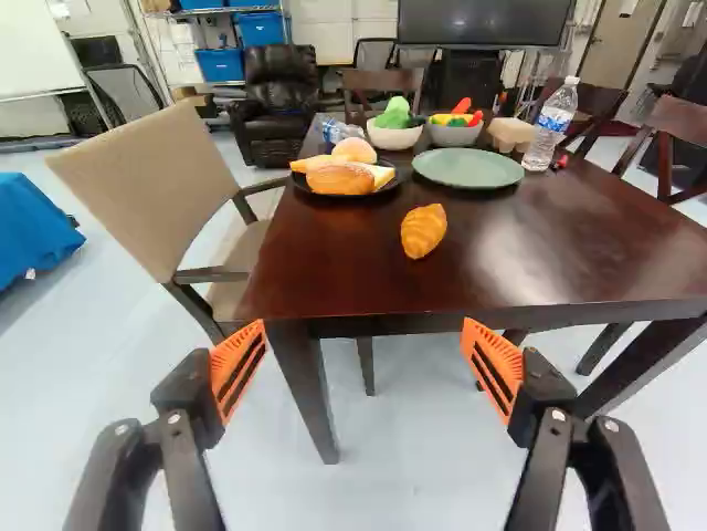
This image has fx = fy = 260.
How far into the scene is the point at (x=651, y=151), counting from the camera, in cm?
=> 253.6 centimetres
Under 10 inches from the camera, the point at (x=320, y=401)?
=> no
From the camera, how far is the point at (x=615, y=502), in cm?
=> 8.1 centimetres
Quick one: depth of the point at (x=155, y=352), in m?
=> 1.061 metres
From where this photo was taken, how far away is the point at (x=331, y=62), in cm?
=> 351.4 centimetres
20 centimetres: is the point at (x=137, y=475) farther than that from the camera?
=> no
